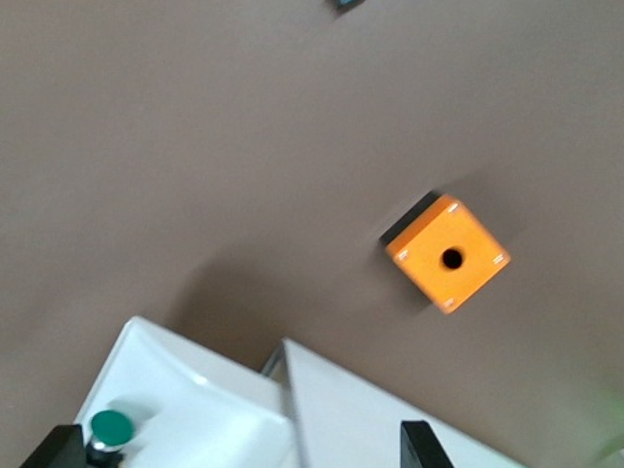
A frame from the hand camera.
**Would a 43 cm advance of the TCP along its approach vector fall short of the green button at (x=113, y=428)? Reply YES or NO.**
NO

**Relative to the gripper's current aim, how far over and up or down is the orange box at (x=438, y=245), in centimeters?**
Right: 15.3 cm, then up: 1.7 cm

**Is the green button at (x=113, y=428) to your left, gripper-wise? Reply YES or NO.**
YES

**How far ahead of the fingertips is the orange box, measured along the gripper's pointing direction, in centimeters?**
Around 30.5 cm

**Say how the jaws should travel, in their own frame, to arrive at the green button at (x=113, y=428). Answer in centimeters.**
Left: 12.6 cm, then down: 13.4 cm, then forward: 27.5 cm

